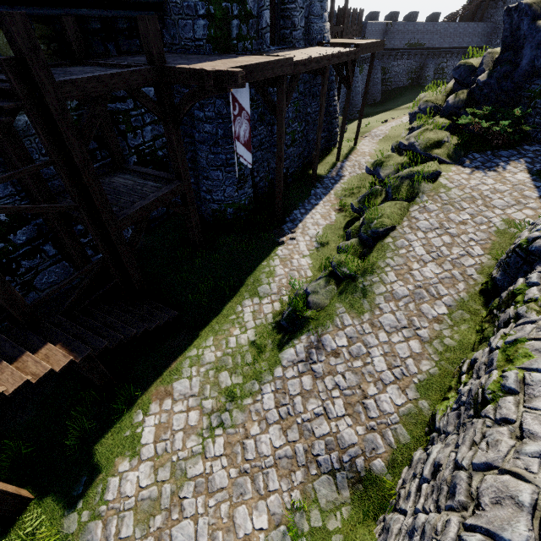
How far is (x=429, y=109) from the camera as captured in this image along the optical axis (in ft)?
50.1

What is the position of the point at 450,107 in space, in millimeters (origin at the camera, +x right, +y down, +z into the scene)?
(9146, -8286, 13773)

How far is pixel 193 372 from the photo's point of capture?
715 cm

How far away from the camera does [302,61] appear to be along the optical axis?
9633 millimetres

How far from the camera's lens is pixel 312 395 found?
6.39m

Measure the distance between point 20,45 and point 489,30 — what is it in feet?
182

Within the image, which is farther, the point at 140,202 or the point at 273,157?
the point at 273,157

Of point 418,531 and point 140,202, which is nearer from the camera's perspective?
point 418,531

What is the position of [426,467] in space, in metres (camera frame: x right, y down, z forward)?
(2.49, 3.14, 4.32)

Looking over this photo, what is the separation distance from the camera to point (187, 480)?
18.1 ft

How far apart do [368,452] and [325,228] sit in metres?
8.57

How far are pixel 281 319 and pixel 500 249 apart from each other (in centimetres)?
682

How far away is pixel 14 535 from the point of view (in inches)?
194

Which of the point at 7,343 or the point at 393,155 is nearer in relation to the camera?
the point at 7,343

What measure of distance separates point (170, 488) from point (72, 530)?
5.65ft

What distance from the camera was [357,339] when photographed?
700 cm

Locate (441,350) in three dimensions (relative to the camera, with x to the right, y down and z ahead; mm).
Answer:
(4118, 1922, 6508)

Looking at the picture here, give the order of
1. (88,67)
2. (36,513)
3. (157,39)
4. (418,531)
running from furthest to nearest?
(88,67)
(157,39)
(36,513)
(418,531)

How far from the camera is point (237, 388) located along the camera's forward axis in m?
6.80

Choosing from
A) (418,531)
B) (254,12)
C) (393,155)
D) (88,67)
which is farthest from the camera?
(393,155)

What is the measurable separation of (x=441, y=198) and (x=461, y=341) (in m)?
5.71

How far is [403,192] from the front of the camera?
10562 millimetres

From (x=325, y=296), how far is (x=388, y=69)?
4388 centimetres
